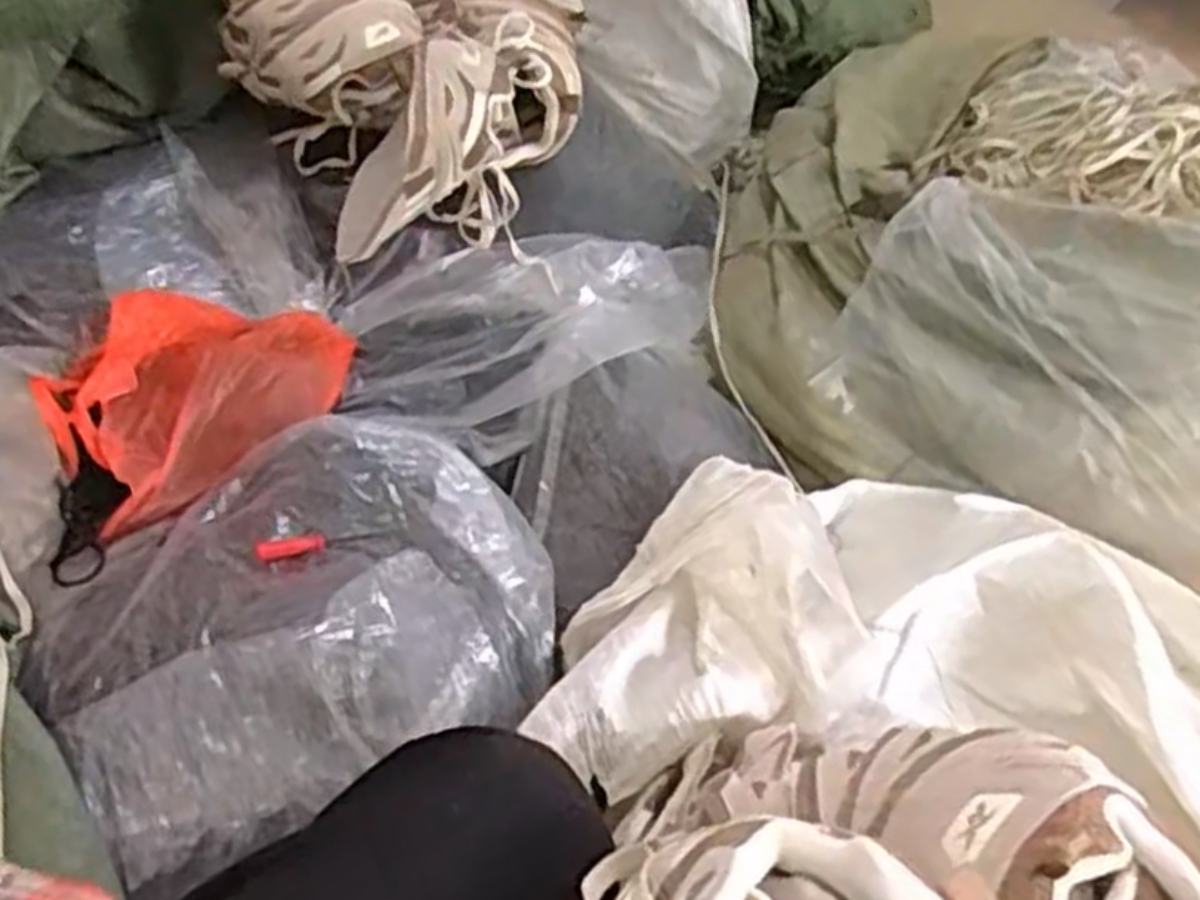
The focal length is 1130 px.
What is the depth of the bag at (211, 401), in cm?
96.7
